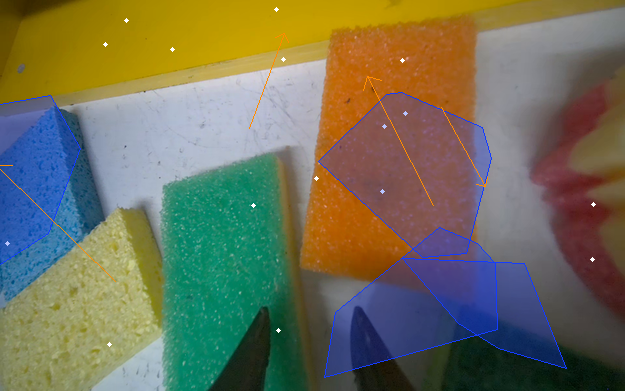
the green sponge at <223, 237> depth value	113 mm
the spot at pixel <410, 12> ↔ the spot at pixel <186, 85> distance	158 mm
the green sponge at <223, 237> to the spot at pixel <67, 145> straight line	163 mm
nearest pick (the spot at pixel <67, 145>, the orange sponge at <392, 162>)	the orange sponge at <392, 162>
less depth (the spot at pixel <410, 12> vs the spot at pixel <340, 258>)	the spot at pixel <340, 258>
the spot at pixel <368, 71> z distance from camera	110 mm
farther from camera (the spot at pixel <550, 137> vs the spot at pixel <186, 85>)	the spot at pixel <186, 85>
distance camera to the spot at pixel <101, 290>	132 mm
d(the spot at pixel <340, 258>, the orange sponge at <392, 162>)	46 mm
